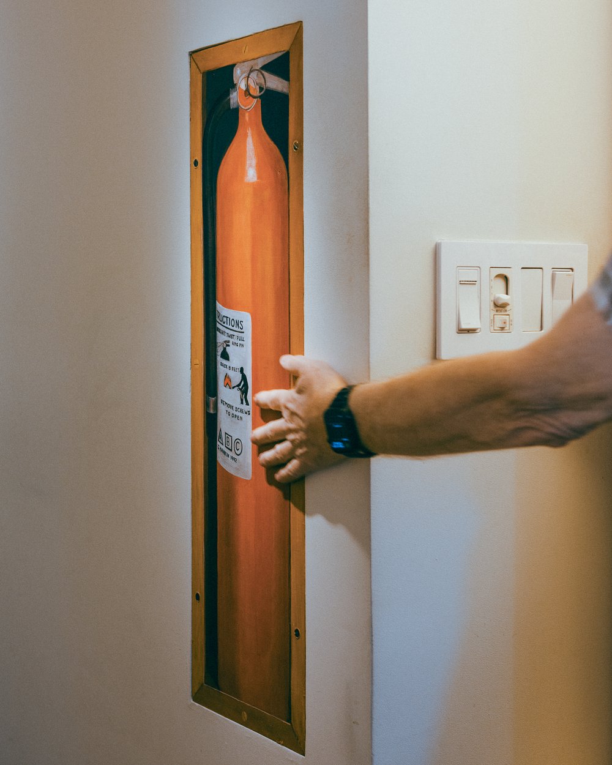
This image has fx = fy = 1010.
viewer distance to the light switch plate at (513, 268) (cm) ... 99.6
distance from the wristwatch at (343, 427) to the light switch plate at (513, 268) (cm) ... 23.5
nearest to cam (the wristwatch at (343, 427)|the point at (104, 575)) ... wristwatch at (343, 427)
